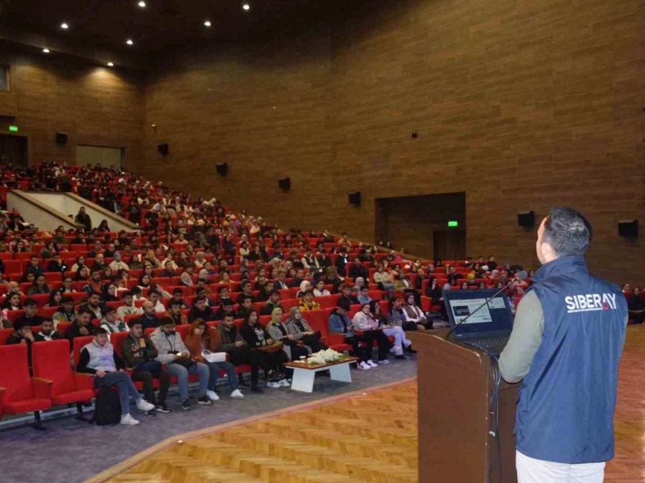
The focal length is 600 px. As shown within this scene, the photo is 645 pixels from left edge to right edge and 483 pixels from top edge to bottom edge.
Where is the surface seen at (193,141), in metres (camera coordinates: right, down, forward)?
(-4.42, -3.43, 20.68)

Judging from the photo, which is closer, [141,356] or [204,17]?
[141,356]

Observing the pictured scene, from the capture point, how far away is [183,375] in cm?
572

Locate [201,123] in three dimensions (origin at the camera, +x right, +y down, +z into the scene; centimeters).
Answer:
(-409, -398, 2039)

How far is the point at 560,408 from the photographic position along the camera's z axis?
5.54ft

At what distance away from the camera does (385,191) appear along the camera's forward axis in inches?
638

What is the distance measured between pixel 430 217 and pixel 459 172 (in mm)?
1953

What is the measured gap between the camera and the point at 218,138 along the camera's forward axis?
65.5 feet

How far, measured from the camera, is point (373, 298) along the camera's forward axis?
9679mm

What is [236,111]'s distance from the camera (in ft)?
64.0

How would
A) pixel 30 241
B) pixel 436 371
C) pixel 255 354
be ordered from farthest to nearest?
pixel 30 241 > pixel 255 354 > pixel 436 371

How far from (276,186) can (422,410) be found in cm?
1627

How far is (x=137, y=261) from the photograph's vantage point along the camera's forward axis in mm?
10377

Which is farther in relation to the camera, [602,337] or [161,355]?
[161,355]

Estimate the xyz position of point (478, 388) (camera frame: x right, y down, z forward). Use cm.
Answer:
(57, 53, 216)

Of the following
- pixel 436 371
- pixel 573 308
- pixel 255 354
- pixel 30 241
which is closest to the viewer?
pixel 573 308

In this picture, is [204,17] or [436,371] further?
[204,17]

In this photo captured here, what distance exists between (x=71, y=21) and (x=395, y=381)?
54.3 feet

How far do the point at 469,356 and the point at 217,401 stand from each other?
4.22 m

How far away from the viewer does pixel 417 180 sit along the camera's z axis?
1547 centimetres

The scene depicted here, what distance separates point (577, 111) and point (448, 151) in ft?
10.6

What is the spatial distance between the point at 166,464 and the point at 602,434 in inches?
121

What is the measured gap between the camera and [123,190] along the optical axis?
56.1 ft
